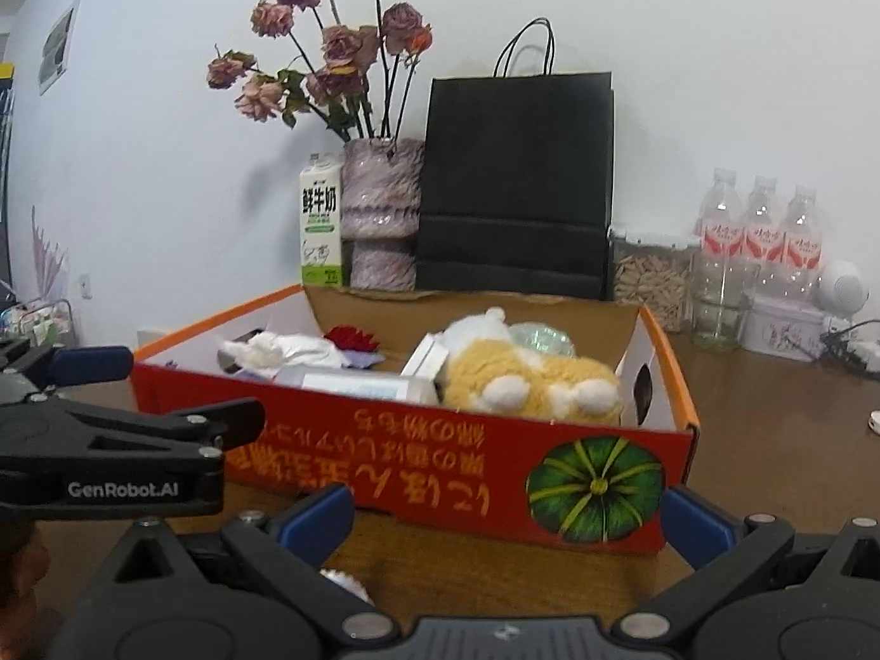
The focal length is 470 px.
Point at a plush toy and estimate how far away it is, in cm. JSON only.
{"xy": [492, 374], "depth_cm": 24.5}
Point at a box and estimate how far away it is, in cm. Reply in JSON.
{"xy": [428, 466], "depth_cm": 20.7}
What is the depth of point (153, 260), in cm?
95.9
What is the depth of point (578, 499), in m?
0.201
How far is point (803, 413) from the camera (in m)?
0.370
